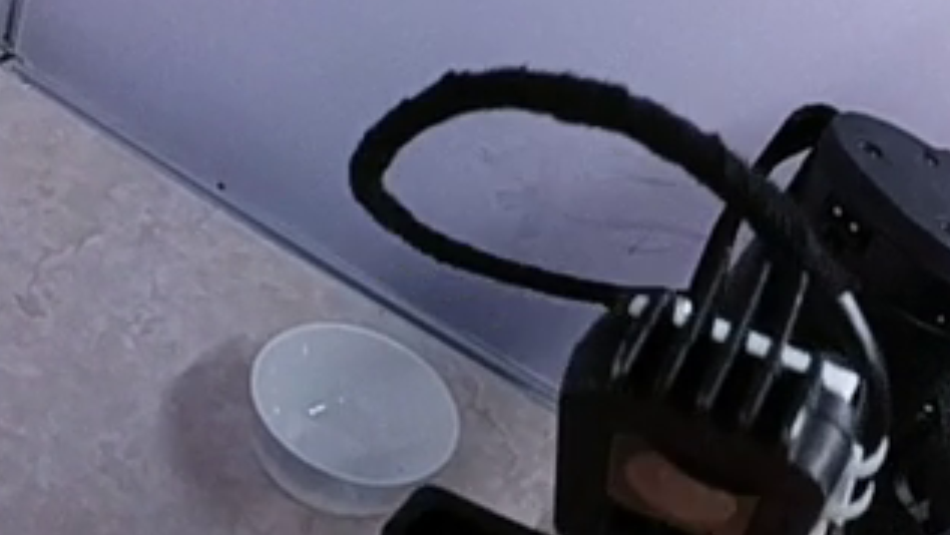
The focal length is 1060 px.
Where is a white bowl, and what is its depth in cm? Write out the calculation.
Pixel: (356, 413)
Endpoints: (260, 419), (458, 419)
Apparent size = 458 - 260 = 198 px
Actual size ≈ 11.1 cm
Depth = focal length * actual size / apparent size = 1060 * 11.1 / 198 = 59.4 cm
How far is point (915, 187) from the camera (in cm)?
22.2
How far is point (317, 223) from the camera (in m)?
0.823
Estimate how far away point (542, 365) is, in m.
0.813
